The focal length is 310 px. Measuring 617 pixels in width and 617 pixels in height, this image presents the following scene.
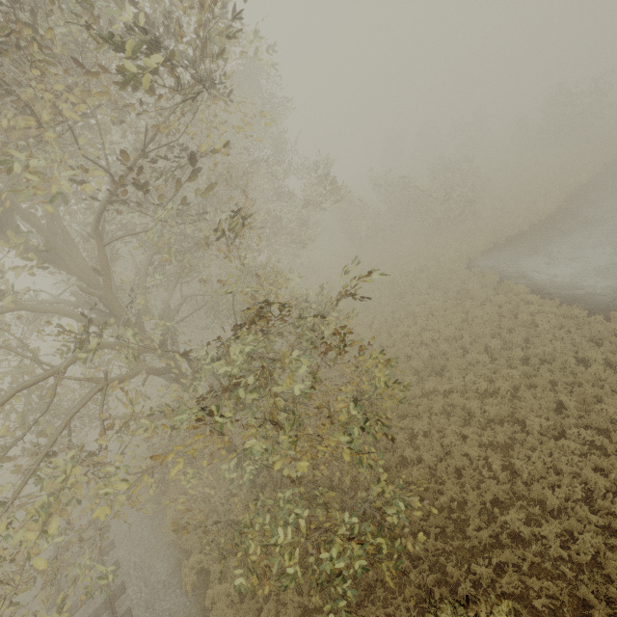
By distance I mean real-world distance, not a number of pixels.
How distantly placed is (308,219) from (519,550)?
19.0 meters

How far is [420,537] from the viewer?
681 cm

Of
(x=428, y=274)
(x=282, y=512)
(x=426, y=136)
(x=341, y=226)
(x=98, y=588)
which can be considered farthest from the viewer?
(x=426, y=136)

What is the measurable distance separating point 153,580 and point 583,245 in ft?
86.1

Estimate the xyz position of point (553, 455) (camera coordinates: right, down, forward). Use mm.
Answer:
(7649, 4583, 9617)

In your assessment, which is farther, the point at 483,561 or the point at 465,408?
the point at 465,408

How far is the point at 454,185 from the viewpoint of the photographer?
27391mm

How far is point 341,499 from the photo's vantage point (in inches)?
437

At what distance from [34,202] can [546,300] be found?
735 inches

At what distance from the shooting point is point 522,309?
48.9ft

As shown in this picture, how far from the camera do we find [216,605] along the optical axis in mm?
9297

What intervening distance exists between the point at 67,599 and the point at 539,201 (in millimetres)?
34454

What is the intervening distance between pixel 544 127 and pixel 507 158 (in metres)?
3.93

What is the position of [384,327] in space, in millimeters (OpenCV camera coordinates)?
(4297, 1067, 17516)

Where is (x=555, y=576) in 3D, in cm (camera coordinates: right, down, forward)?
(614, 666, 766)

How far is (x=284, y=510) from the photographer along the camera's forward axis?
7.41 metres

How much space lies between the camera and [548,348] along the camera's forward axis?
1242 centimetres

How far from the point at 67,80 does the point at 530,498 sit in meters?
16.1

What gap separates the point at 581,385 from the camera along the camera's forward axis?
11.3 meters

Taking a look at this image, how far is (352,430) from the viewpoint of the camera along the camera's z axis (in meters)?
5.39

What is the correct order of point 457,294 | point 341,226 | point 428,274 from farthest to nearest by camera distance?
1. point 341,226
2. point 428,274
3. point 457,294

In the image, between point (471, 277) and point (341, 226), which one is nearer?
point (471, 277)

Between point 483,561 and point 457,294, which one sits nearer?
point 483,561
